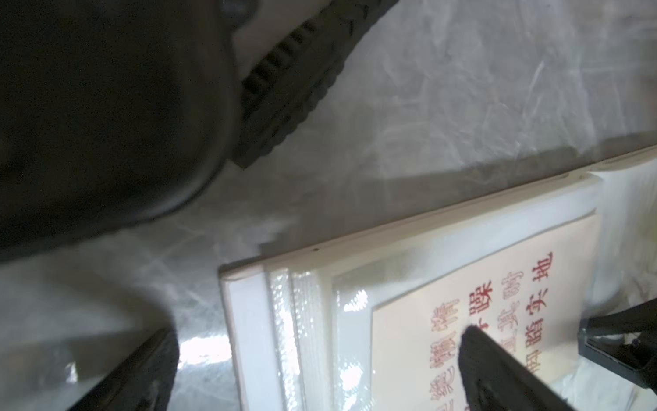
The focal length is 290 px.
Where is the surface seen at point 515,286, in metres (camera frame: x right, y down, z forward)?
(0.103, 0.041, 0.172)

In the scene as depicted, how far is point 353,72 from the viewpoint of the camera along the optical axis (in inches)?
4.03

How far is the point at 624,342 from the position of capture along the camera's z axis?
0.227m

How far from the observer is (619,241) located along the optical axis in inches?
8.23

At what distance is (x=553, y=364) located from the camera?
0.213 metres

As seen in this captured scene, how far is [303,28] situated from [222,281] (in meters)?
0.079

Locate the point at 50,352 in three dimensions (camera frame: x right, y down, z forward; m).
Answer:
(-0.080, 0.039, 0.084)

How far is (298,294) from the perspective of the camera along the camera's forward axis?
11.5 cm

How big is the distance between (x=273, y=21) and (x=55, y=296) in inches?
3.83

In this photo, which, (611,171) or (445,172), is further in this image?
(611,171)

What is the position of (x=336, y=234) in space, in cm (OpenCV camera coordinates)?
(0.3, 1.0, 11.6)

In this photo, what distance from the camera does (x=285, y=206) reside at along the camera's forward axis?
104 millimetres

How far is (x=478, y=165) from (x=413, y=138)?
0.042 meters

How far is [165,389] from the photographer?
9.2 cm

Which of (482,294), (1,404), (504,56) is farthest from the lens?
(482,294)

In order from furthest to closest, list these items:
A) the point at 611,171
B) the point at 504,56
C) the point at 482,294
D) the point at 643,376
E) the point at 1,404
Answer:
the point at 643,376, the point at 611,171, the point at 482,294, the point at 504,56, the point at 1,404

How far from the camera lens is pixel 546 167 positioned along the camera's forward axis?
0.164m

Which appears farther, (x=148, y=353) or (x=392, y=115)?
(x=392, y=115)

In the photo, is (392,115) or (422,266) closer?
(392,115)

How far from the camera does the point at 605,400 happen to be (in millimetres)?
270

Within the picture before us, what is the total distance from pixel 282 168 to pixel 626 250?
25.3 cm

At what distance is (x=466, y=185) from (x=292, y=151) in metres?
0.087

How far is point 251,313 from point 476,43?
137 millimetres
